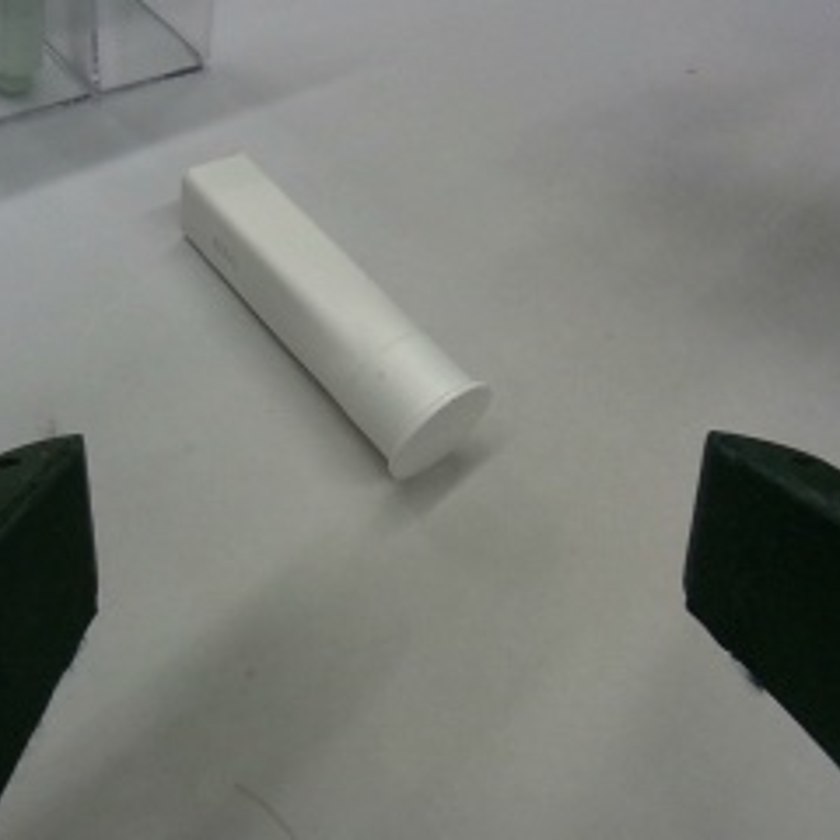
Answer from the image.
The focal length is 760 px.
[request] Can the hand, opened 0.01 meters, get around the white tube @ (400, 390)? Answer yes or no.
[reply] No.
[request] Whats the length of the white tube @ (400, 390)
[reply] 0.090 meters.
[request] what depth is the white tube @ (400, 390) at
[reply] 0.152 meters.
